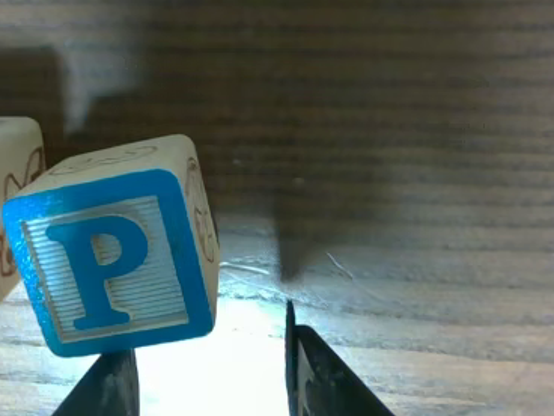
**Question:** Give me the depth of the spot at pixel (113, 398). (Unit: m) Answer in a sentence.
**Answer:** Relative to the camera, the spot at pixel (113, 398) sits at a depth of 0.073 meters.

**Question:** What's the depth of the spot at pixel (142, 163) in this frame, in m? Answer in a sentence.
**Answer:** The z-distance from the camera to the spot at pixel (142, 163) is 0.078 meters.

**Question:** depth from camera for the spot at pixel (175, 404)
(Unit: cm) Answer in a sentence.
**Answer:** Looking through the camera, the spot at pixel (175, 404) is about 12.2 centimeters away.

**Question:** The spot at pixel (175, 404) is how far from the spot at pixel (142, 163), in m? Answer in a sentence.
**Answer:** Taking depth into account, the spot at pixel (142, 163) and the spot at pixel (175, 404) are 0.072 meters apart.

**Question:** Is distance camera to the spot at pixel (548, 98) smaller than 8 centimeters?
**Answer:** No.

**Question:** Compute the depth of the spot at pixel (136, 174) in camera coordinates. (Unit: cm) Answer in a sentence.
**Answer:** The distance from the camera to the spot at pixel (136, 174) is 7.2 centimeters.

